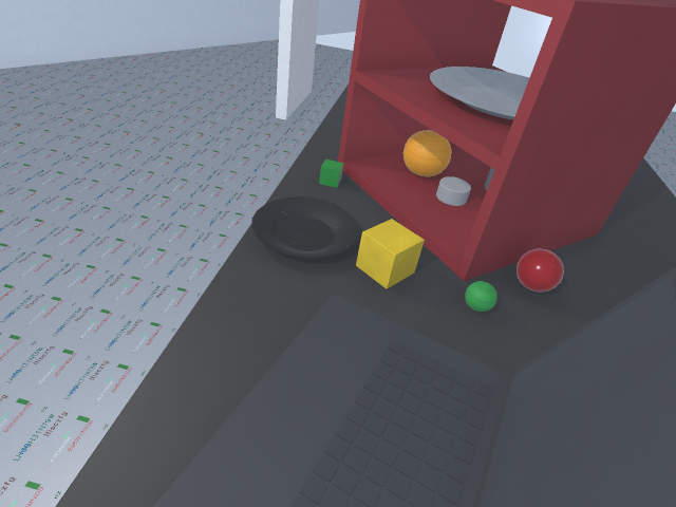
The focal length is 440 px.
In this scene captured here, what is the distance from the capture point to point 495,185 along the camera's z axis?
20.08 inches

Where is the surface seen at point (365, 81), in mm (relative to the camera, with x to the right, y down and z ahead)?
(43, -263, 679)

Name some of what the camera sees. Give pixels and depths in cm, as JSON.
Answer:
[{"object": "ball", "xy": [481, 296], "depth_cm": 52.4}, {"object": "cube", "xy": [331, 173], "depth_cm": 73.3}, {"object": "cylinder", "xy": [453, 191], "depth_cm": 69.9}]

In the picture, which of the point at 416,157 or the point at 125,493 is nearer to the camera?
the point at 125,493

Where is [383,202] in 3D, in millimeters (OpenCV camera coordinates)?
(73, -82, 709)

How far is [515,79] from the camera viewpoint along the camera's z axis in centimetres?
71.8

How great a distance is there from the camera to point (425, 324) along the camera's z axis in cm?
51.8

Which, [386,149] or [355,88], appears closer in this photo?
[355,88]

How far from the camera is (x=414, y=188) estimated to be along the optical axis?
744mm

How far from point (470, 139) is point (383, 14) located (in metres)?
0.273

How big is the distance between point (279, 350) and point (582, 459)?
0.933 ft

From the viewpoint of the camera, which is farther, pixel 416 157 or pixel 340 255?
pixel 416 157

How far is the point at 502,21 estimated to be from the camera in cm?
78.4

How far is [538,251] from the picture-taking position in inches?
22.49

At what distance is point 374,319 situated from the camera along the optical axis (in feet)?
1.634

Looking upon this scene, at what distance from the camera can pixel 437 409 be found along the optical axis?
416mm

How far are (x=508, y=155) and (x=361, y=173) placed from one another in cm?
31.4

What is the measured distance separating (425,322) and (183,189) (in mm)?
1926
